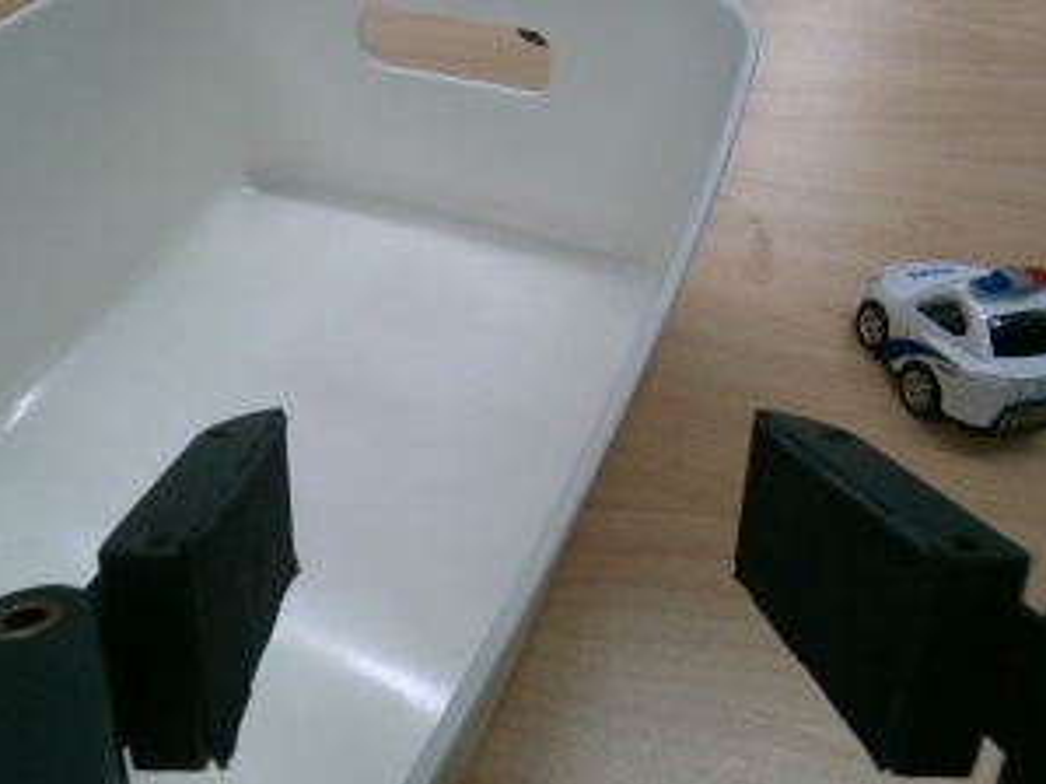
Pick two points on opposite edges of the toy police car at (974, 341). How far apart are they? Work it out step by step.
Actual span ≈ 4.5 cm
Opposite edges: (974, 267), (974, 428)
Apparent span = 428 - 267 = 161 px
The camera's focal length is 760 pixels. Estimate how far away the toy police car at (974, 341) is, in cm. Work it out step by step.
Depth = focal length × actual span / apparent span = 760 × 4.5 / 161 = 21.2 cm
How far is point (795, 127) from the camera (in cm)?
32.7
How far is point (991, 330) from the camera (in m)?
0.205
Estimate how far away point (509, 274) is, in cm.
27.8
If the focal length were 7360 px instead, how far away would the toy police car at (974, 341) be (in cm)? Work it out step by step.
Depth = focal length × actual span / apparent span = 7360 × 4.5 / 161 = 205.7 cm
